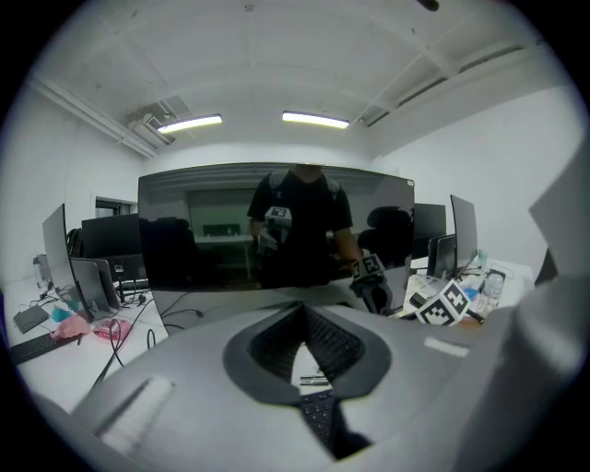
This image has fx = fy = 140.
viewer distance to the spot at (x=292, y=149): 2.7m.
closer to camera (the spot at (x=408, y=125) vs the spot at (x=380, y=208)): The spot at (x=380, y=208).
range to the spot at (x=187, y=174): 0.2m.
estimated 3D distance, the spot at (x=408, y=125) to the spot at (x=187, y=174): 3.5m.
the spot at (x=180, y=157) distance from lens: 2.2m.
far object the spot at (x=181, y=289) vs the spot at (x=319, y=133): The spot at (x=319, y=133).
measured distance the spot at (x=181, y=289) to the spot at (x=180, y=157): 3.5m.
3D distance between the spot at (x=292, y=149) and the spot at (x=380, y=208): 3.0m.
